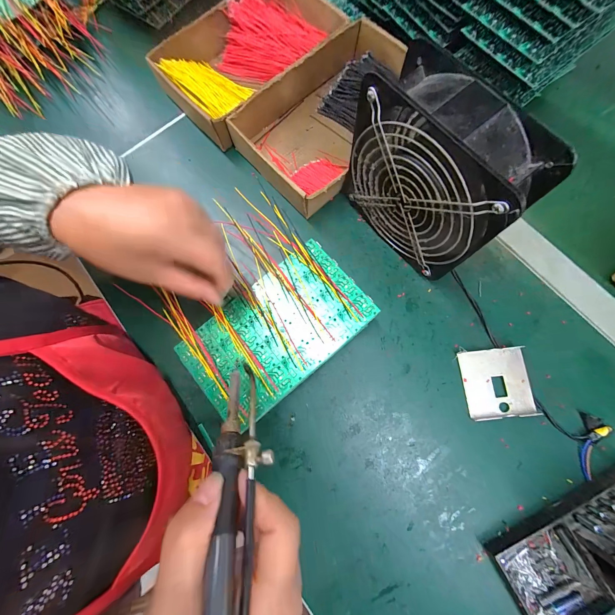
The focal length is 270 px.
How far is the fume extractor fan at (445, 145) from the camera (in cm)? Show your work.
Edge pixels: (364, 76), (511, 223)
Physical size ≈ 19.6 cm
Size in pixels = √((511 − 364)² + (223 − 76)²) = 208 px
Depth = focal length × physical size / size in pixels = 270 × 19.6 / 208 = 25.4 cm
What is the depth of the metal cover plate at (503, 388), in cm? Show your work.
Edge pixels: (490, 348), (506, 418)
Physical size ≈ 7.4 cm
Size in pixels = √((506 − 490)² + (418 − 348)²) = 72 px
Depth = focal length × physical size / size in pixels = 270 × 7.4 / 72 = 27.8 cm
